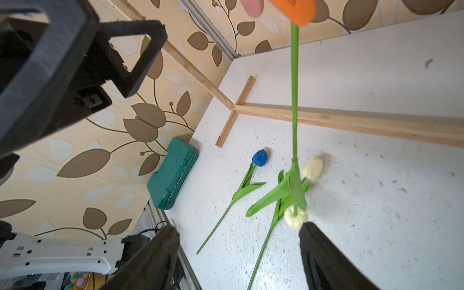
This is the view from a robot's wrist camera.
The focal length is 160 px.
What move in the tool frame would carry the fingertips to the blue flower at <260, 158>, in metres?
Right 0.058 metres, down 0.127 metres and forward 0.282 metres.

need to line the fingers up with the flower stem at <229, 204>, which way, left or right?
Left.

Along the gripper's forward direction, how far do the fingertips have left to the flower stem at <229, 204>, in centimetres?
25.7 centimetres.

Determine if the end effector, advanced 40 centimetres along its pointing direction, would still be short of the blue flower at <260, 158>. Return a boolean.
False

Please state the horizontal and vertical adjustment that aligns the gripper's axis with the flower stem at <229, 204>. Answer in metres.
Left 0.019 metres and down 0.248 metres.

